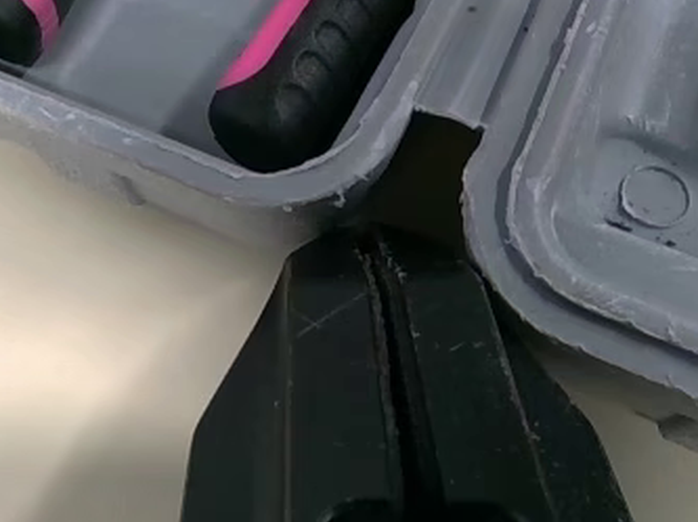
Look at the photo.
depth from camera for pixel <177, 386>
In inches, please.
About 3.8 inches.
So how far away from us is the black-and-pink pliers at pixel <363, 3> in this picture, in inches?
About 3.6 inches.
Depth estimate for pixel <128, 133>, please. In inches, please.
About 3.4 inches.
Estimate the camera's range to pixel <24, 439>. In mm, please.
About 96 millimetres.
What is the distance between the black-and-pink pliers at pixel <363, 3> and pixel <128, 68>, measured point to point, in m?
About 0.031 metres.
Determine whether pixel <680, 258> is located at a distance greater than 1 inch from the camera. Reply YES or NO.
YES.
